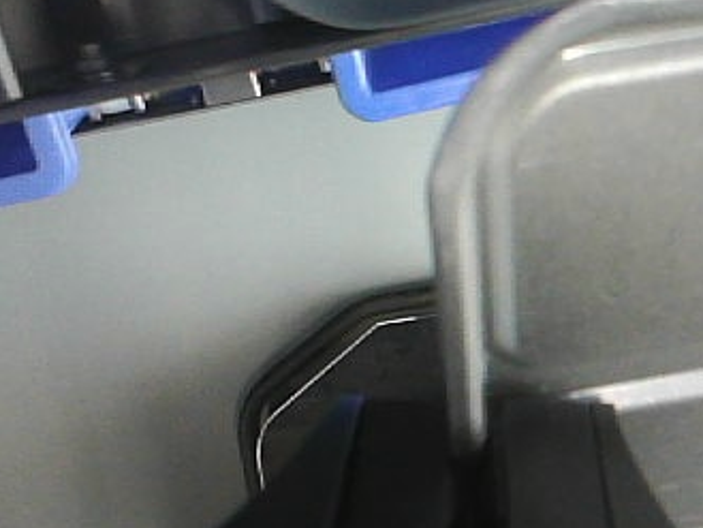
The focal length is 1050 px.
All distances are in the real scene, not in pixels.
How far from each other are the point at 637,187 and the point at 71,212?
89.2 centimetres

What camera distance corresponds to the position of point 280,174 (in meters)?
0.95

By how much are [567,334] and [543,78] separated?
0.03 m

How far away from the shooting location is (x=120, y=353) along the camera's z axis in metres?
1.00

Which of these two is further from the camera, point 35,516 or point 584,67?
point 35,516

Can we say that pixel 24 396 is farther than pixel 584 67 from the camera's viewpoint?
Yes

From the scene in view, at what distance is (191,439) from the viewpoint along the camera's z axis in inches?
40.93

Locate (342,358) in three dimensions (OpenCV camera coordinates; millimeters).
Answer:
(-7, 81, 925)

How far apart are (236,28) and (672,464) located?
0.15 m

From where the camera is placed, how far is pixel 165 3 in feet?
0.80

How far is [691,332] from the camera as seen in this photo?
0.13m

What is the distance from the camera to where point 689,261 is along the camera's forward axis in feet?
0.40

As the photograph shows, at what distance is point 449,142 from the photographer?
0.370ft

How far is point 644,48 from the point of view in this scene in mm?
116

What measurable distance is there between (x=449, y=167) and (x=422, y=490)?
0.116 ft

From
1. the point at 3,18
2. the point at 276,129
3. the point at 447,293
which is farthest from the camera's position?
the point at 276,129

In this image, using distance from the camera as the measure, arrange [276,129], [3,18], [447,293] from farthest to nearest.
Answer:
[276,129]
[3,18]
[447,293]

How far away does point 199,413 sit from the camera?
103.2 centimetres

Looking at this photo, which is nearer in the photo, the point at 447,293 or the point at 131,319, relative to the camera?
the point at 447,293

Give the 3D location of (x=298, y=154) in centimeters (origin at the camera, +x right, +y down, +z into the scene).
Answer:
(-4.7, -9.7, 94.8)

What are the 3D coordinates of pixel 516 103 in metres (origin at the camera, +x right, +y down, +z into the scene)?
(0.018, -0.018, 0.116)
